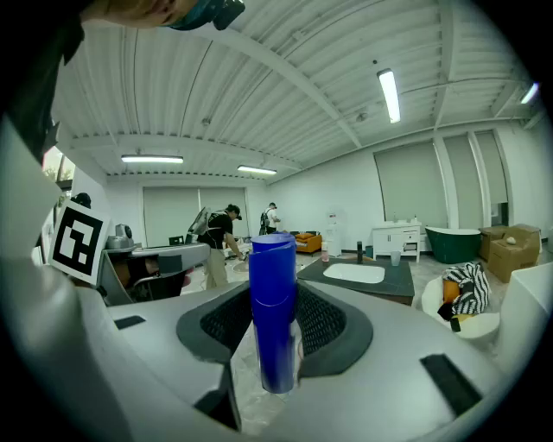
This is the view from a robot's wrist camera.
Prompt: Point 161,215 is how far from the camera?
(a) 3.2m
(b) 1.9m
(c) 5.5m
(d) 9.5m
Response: a

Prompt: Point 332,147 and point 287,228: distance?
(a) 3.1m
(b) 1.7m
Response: a

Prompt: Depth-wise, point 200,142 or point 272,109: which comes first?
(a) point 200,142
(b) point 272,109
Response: b

